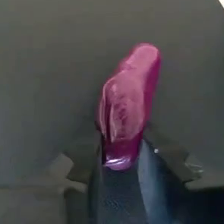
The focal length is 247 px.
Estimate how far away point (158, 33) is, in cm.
13.1
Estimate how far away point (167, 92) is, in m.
0.12
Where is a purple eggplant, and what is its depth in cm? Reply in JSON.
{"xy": [126, 99], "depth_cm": 9.5}
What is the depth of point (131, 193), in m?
0.11
